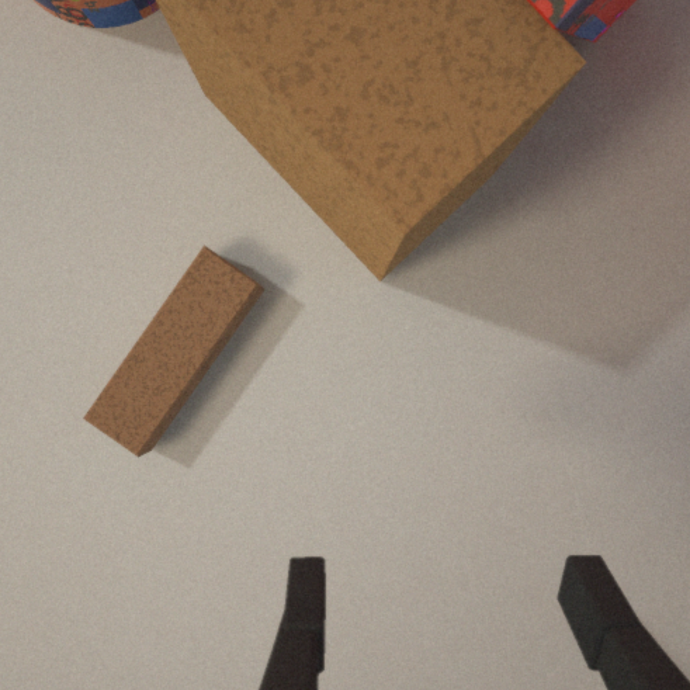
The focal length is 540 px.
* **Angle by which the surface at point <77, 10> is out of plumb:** 1°
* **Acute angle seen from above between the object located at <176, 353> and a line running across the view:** 55°
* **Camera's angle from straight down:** 1°
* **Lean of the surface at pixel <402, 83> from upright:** 90°
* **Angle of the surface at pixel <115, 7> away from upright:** 1°
